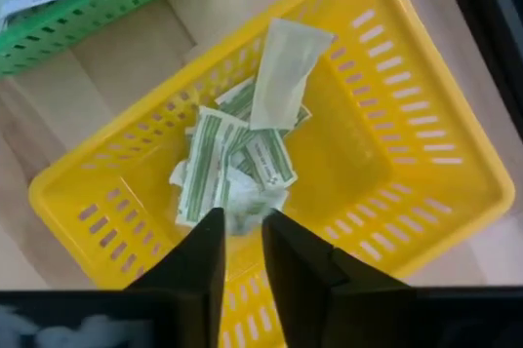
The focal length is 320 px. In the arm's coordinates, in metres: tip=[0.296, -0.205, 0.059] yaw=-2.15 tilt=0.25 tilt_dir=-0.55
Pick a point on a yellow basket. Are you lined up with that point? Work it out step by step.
Yellow basket: pixel (417, 182)
Spot straight below the gripper: (241, 199)
Error right in the image ≈ 0.086 m
Error up in the image ≈ 0.010 m
Image right, in the arm's axes = (cos(yaw), sin(yaw)) = (cos(-2.15), sin(-2.15)) = (-0.547, -0.837)
Image up, in the arm's axes = (-sin(yaw), cos(yaw)) = (0.837, -0.547)
Move = error right · image right + error up · image up = 0.086 · (-0.547, -0.837) + 0.010 · (0.837, -0.547) = (-0.039, -0.077) m
Target = tip + move = (0.296, -0.205) + (-0.039, -0.077) = (0.257, -0.282) m
Length of the move = √((-0.039)² + (-0.077)²) = 0.086 m
Lined up (within 0.02 m)? 0.086 ≥ 0.02, so no
